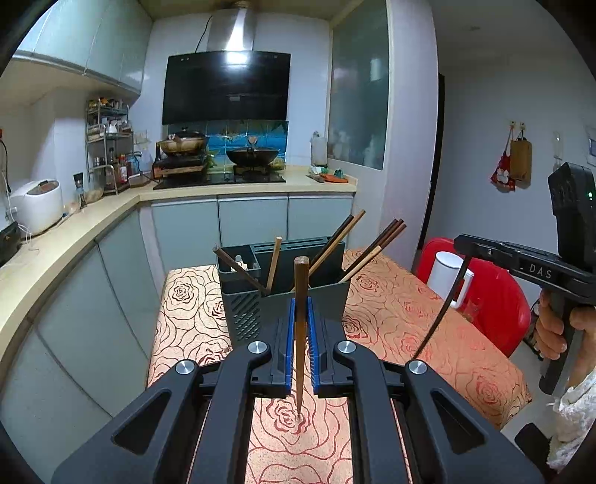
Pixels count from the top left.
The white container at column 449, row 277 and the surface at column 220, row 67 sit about 1723 mm from each other.
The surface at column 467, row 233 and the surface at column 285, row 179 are 1827 mm apart.
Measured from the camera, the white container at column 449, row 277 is 736 mm away.
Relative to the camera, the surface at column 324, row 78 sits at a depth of 1401 mm.
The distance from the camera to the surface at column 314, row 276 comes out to 394 mm.
